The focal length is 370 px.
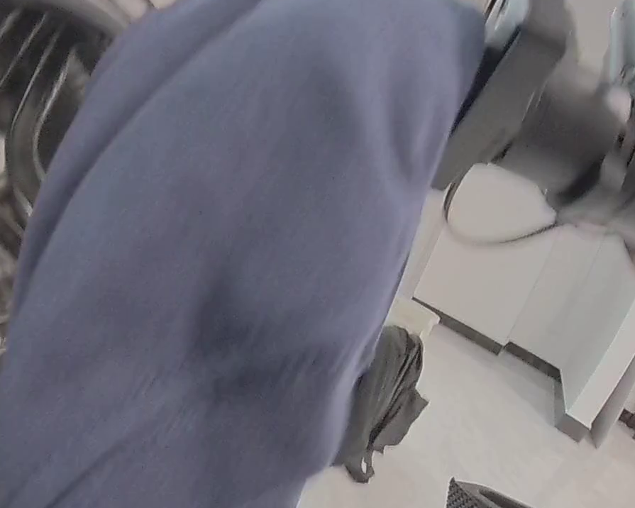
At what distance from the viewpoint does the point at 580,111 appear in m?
0.112

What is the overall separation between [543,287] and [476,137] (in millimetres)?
2497

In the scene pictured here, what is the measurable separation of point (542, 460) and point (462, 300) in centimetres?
130.1

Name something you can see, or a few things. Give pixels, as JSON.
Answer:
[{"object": "garment", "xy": [225, 246]}]

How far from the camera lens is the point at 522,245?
2156 mm

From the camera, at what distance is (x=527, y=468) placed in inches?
40.41

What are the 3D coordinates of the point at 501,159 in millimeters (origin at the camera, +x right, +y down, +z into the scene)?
(67, -35, 129)

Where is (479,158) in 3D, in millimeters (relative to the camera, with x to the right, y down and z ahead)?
(57, -34, 126)

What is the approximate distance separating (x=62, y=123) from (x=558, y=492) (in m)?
1.583

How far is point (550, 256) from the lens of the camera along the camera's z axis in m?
2.143

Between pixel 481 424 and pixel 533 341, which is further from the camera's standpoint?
pixel 533 341

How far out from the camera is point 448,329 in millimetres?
2378

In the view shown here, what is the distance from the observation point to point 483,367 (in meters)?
1.905

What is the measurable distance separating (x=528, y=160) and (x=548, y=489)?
51.38 inches

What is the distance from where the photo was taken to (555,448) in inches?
49.39

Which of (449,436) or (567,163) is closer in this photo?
(567,163)

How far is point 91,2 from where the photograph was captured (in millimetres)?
174

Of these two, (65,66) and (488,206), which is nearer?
(65,66)
